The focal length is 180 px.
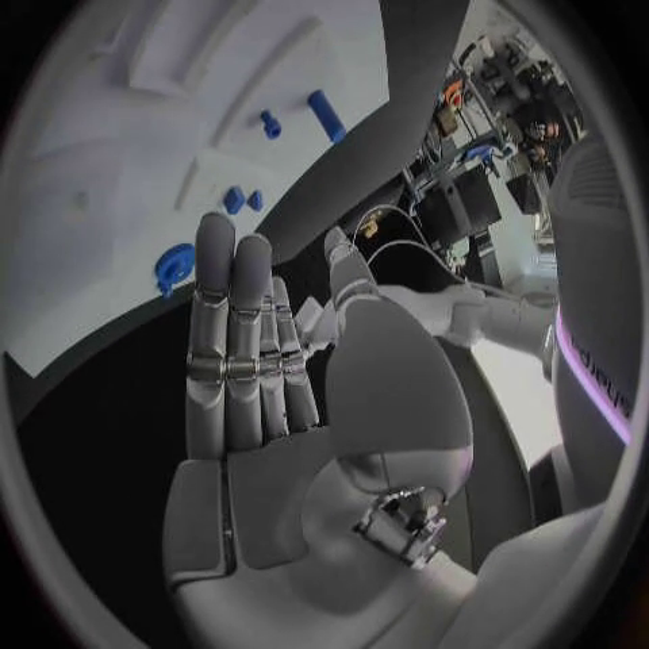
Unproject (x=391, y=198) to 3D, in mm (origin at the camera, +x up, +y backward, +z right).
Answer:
(810, -1268, 584)

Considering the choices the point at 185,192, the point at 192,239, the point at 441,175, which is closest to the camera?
the point at 185,192

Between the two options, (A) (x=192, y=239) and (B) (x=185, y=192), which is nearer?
(B) (x=185, y=192)

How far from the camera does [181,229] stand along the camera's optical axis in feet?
0.533

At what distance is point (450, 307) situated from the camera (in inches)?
13.16

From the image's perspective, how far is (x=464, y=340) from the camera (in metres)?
0.329

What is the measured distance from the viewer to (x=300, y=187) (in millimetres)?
281

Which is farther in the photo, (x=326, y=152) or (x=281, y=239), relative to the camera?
(x=281, y=239)

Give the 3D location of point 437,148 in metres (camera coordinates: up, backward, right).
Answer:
(1.798, -1.618, 1.515)

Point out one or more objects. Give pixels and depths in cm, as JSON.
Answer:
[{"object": "gear", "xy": [172, 264], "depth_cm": 18.5}]

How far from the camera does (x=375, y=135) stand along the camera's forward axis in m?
0.239

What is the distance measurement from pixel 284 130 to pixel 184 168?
0.318ft

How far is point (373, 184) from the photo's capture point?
50.6cm

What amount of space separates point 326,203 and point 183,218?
0.363m

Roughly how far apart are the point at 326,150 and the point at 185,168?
189 millimetres

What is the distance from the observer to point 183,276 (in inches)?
8.24

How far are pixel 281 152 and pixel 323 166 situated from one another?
0.382ft

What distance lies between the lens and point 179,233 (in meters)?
0.164
